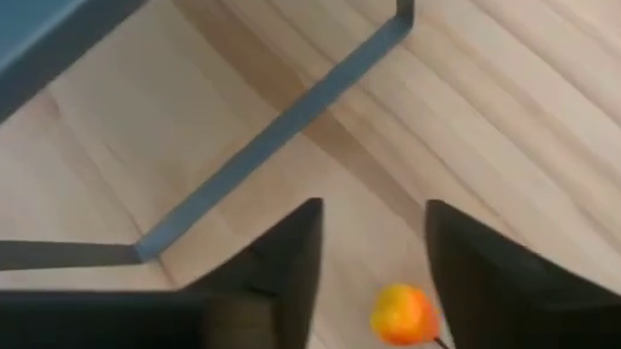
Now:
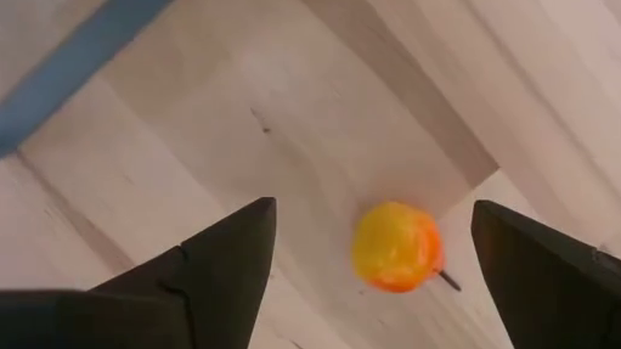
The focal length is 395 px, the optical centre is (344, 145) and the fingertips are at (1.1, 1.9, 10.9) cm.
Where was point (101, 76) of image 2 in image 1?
[215, 209]
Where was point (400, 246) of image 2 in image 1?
[400, 308]
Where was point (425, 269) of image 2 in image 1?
[420, 328]
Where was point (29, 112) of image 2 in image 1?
[171, 232]
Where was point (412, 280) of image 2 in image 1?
[409, 334]
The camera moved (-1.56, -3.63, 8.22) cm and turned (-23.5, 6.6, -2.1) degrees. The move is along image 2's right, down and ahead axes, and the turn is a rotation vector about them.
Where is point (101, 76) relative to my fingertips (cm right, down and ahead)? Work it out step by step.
Same point in image 1: (215, 209)
Lens distortion: small
Without the rotation = (215, 209) rotated by (23.5, -6.6, 2.1) degrees = (159, 37)
Shift in x = 159 - 101 = 58 px
Pixels from centre = 159 - 344 = -185 px
Depth = (focal length · move right - pixels from centre · move ahead) / shift = (395 · (-1.56) - (-185) · 8.22) / 58 = (-616.2 - (-1520.7)) / 58 = 904.5 / 58 = 15.6 cm
Right of the camera = (x - centre x) · depth / focal length = (101 - 344) · 15.6 / 395 = -9.6 cm
Down from the camera = (y - centre y) · depth / focal length = (76 - 145) · 15.6 / 395 = -2.7 cm
From the fingertips = (right, down, depth) - fingertips = (-9.6, -2.7, 15.6) - (1.1, 1.9, 10.9) = (-10.7, -4.6, 4.7) cm
Is that point where the fingertips would close? no
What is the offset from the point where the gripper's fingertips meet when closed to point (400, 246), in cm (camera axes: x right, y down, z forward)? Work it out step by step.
Same point in image 1: (400, 308)
Lens distortion: small
Without the rotation = (400, 308) rotated by (23.5, -6.6, 2.1) degrees = (348, 138)
Shift in y = 138 - 246 = -108 px
Pixels from centre = 138 - 145 = -7 px
Depth = (focal length · move down - pixels from centre · move ahead) / shift = (395 · (-3.63) - (-7) · 8.22) / (-108) = (-1433.85 - (-57.54)) / (-108) = -1376.31 / (-108) = 12.7 cm
Right of the camera = (x - centre x) · depth / focal length = (400 - 344) · 12.7 / 395 = 1.8 cm
Down from the camera = (y - centre y) · depth / focal length = (246 - 145) · 12.7 / 395 = 3.2 cm
From the fingertips = (right, down, depth) - fingertips = (1.8, 3.2, 12.7) - (1.1, 1.9, 10.9) = (0.7, 1.3, 1.8) cm
Is that point where the fingertips would close? no
